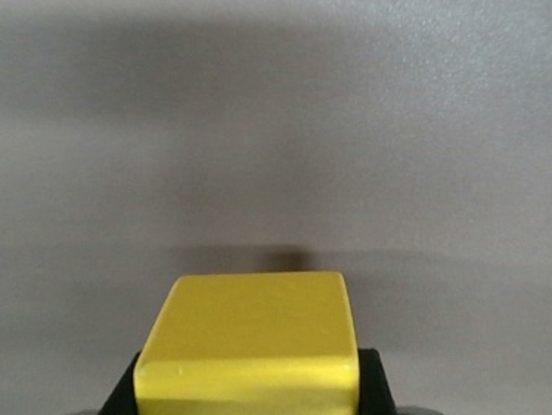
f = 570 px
Query: If I drew a straight line from pixel (80,242) to the yellow block at (247,383), how long would it be?
Result: ~0.098 metres
Query: What depth would a depth sensor at the camera report for the yellow block at (247,383)?
Result: It's about 0.126 metres away.
Query: What's the depth to pixel (80,242)?
Result: It's about 0.199 metres away.
Query: Out of pixel (504,46) and pixel (536,412), which one is the farther away?
Result: Pixel (536,412), by depth.
Query: What's the range from the camera to pixel (354,118)?
Result: Depth: 0.182 metres.
Query: Under 0.1 metres from the camera, pixel (443,115)? Reply YES or NO.
Result: NO.
Query: How far does the camera sit from pixel (453,396)?
Result: 0.206 metres.
